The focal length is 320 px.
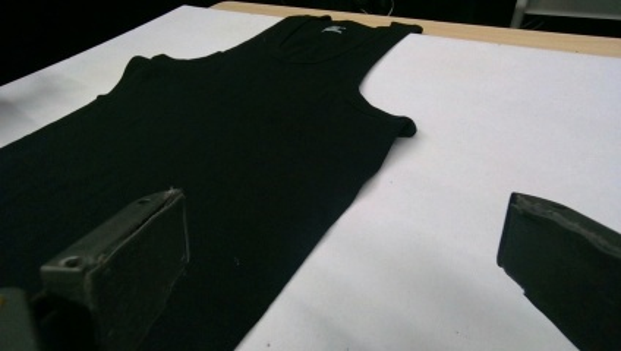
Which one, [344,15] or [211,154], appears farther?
[344,15]

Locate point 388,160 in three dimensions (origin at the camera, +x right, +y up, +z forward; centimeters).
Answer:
(6.1, 1.2, 24.9)

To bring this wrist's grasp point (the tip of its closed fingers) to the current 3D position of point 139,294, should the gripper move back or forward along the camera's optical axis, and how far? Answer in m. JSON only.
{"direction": "back", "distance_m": 0.045}

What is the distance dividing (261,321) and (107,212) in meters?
0.165

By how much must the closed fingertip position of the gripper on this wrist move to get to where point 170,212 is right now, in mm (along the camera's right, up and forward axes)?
(-43, -3, -34)

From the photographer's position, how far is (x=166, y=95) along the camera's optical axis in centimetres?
37.6

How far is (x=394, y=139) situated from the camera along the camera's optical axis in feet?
0.850

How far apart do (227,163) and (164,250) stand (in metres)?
0.200

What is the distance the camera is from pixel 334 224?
21.3 centimetres

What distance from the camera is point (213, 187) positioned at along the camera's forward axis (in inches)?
9.86

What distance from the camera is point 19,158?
334 mm

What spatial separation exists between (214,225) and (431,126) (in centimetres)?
19.2

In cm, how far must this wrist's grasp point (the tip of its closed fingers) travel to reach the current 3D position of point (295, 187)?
12.9

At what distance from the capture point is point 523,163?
22.5cm

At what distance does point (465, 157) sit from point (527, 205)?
168mm

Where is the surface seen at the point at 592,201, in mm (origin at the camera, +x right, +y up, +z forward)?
(174, -16, 194)

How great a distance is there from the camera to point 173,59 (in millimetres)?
449

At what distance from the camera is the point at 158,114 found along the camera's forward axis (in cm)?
34.8

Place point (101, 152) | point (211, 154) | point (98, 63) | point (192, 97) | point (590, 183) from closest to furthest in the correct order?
point (590, 183) → point (211, 154) → point (101, 152) → point (192, 97) → point (98, 63)

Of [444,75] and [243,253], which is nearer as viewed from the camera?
[243,253]

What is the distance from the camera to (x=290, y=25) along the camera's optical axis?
477mm

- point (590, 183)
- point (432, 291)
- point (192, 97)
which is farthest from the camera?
point (192, 97)

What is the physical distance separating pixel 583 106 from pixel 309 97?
234 millimetres

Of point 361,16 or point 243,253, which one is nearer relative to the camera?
point 243,253

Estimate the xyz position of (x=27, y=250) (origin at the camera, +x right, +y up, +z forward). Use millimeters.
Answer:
(-214, -57, 239)

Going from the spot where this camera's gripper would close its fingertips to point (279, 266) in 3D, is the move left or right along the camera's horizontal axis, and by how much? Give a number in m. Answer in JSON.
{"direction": "left", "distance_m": 0.028}

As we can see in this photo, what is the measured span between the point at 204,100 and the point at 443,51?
273 mm
